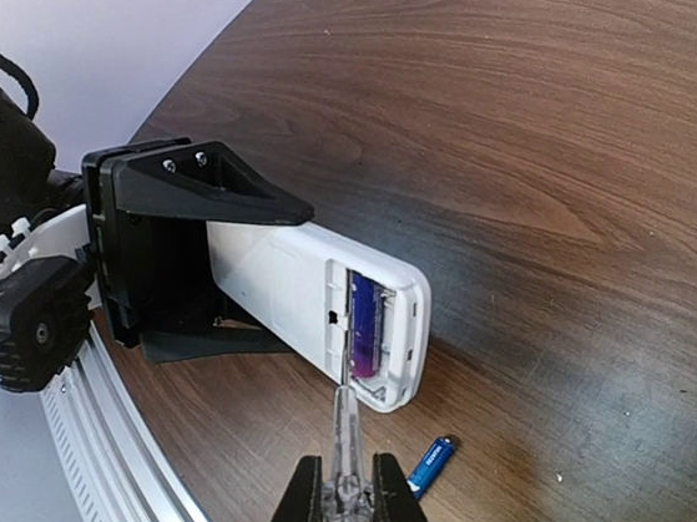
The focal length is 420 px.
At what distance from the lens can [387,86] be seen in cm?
33.0

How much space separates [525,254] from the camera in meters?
0.21

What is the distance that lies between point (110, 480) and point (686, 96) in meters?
0.52

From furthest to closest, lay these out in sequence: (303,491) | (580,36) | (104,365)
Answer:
(104,365) > (580,36) > (303,491)

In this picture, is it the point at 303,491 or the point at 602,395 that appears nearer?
the point at 303,491

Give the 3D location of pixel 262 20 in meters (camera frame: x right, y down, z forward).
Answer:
(-0.123, -0.347, 0.535)

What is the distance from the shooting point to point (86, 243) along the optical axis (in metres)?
0.18

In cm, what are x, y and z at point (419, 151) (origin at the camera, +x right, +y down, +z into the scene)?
(4.9, -7.5, 28.2)

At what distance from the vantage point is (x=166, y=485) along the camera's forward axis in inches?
10.17

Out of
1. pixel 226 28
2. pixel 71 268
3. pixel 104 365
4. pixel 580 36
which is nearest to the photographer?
pixel 71 268

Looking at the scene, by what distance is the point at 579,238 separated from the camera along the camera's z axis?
0.666ft

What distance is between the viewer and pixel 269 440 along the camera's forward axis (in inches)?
9.42

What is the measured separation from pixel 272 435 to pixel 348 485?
179 mm

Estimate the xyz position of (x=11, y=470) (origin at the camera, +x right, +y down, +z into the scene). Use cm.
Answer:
(-42.4, 27.1, 37.2)

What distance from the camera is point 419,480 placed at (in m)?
0.18

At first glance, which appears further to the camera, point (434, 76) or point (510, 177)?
point (434, 76)

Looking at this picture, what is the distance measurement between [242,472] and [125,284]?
0.14 meters

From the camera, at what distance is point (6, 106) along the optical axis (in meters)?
0.16

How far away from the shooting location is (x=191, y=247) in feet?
0.67

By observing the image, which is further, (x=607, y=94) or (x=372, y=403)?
(x=607, y=94)

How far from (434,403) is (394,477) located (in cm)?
13.4

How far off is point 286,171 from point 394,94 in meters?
0.11

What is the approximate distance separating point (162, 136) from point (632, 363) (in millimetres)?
556
